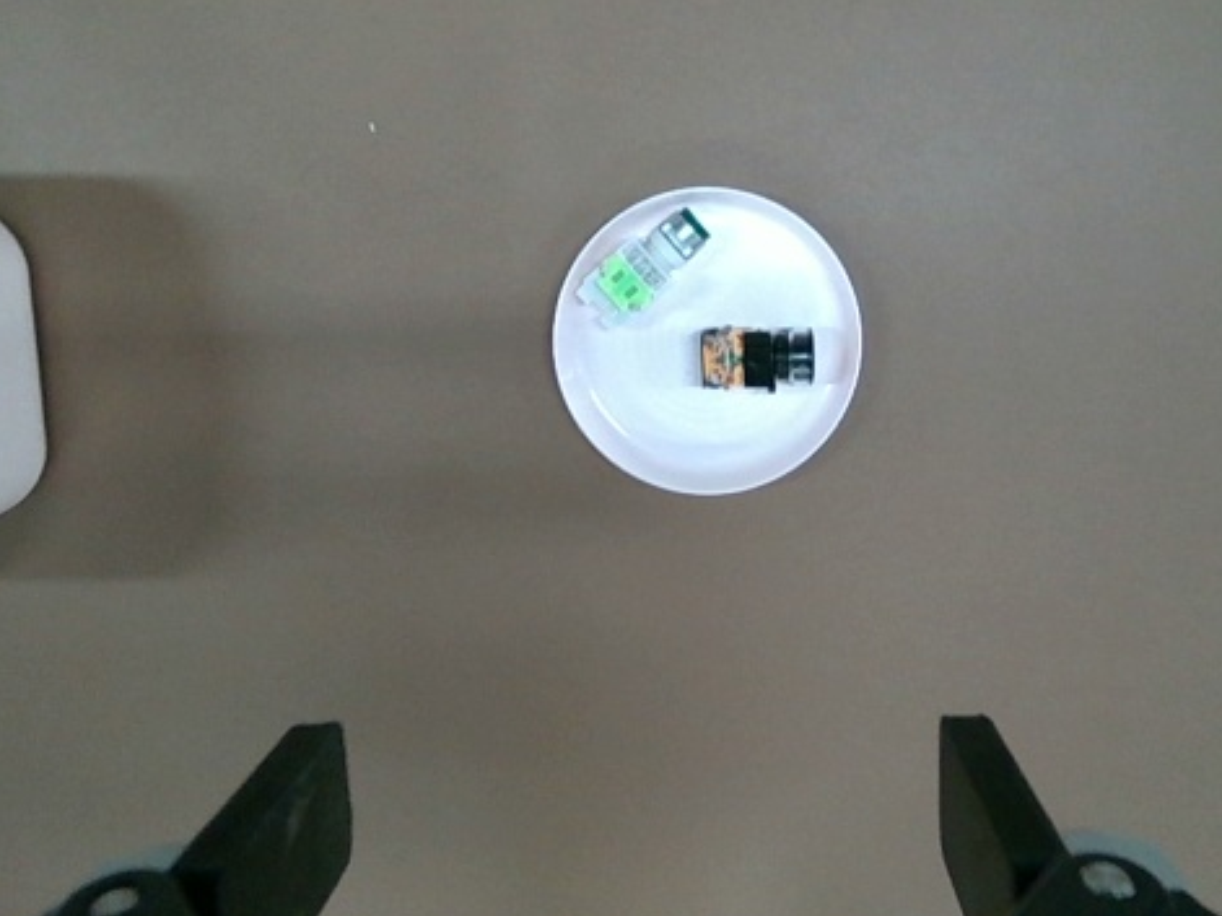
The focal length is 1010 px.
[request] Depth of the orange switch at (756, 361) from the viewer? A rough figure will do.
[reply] 0.59 m
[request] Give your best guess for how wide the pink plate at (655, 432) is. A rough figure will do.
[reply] 0.19 m
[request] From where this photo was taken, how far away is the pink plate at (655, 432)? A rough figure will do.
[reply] 0.62 m
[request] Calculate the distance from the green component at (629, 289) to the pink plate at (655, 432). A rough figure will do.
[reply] 0.09 m
